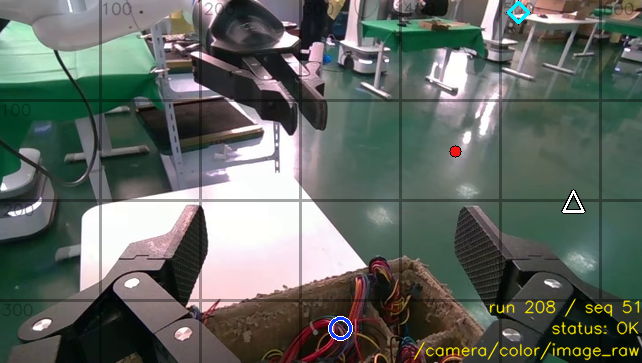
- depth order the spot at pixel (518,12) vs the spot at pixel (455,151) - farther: spot at pixel (518,12)
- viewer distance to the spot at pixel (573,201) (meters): 2.34
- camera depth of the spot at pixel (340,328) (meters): 0.40
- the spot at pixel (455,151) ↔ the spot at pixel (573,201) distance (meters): 0.80
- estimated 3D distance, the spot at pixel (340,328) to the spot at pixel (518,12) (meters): 5.98
